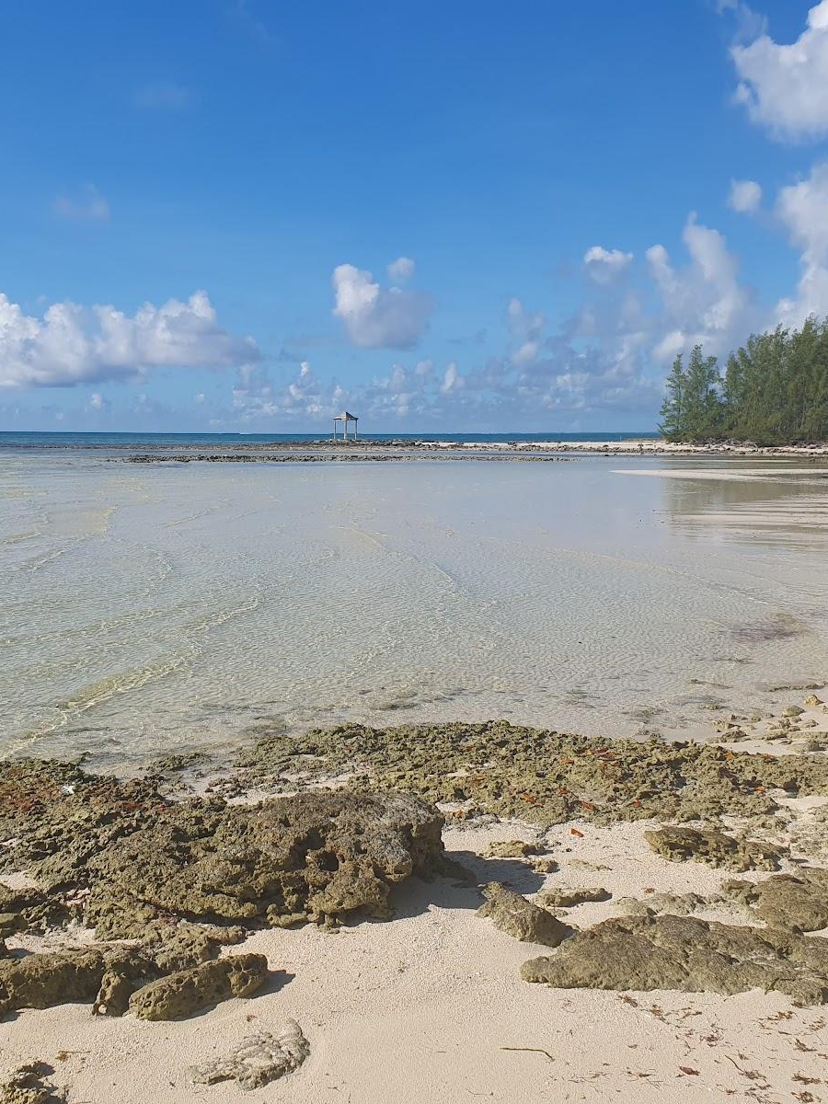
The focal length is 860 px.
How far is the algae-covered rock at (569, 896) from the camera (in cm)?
449.6
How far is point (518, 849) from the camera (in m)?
5.098
